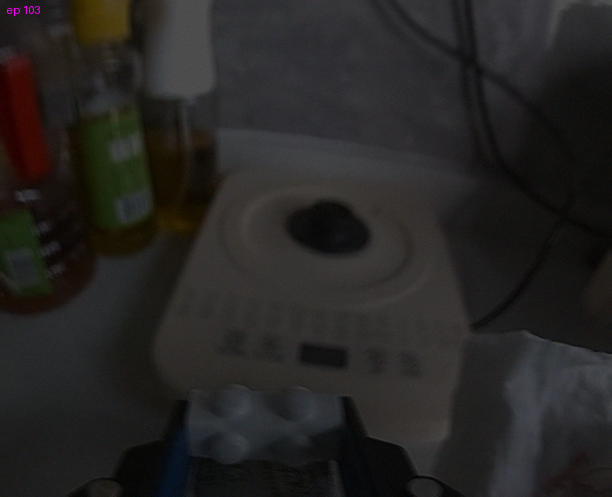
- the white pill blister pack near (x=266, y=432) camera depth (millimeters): 98
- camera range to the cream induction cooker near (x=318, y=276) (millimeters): 253
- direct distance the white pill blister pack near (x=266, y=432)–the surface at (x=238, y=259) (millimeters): 165
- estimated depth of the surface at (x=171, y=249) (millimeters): 299
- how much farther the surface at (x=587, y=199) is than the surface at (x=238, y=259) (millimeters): 105
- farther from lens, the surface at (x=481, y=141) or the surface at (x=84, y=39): surface at (x=481, y=141)
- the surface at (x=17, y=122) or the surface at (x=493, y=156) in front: surface at (x=17, y=122)
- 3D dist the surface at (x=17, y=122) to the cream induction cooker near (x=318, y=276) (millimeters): 187
